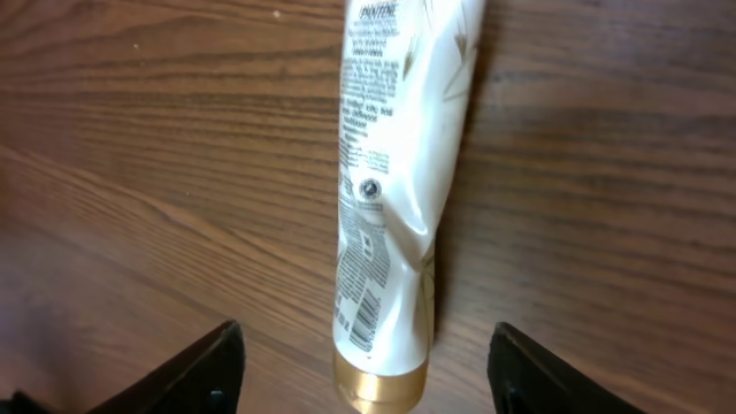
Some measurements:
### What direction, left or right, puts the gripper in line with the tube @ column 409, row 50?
Pretty sure it's right.

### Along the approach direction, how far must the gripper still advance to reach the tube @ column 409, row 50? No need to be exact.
I'd say 5 cm.

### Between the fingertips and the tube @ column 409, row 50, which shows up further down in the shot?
In the shot, the fingertips appear further down.

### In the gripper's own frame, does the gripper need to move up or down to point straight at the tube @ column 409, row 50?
Go up.

